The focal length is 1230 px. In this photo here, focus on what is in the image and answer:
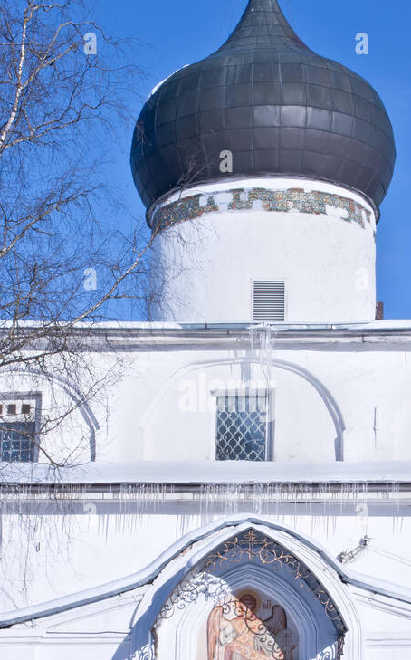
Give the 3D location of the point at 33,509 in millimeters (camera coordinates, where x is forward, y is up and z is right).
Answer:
(13755, -2010, -1929)

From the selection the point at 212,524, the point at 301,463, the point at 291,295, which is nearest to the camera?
the point at 212,524

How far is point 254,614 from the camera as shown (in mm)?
12370

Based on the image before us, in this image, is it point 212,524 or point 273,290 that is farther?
point 273,290

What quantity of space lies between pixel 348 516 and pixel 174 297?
204 inches

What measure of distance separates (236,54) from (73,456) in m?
6.57

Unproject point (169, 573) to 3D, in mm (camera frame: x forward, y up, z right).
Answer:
(11922, -2380, -352)

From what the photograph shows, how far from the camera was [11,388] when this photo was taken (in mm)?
15424

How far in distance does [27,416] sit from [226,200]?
14.5 feet

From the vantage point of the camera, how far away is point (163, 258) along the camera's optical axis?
58.6 feet

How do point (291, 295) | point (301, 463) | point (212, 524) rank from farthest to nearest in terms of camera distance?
point (291, 295), point (301, 463), point (212, 524)

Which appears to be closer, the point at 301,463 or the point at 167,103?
the point at 301,463

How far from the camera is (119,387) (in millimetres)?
15573

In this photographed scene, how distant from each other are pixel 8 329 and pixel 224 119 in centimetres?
576

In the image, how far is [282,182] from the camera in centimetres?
1755

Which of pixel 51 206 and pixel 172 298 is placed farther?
pixel 172 298

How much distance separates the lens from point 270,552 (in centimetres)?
1205

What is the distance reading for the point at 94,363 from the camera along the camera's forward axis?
617 inches

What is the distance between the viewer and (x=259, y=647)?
12224 millimetres

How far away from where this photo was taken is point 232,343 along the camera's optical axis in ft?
51.2

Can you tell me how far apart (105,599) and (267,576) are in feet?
5.46

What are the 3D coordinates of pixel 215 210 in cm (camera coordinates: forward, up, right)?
(1761, 168, 15)

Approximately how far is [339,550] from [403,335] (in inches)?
124
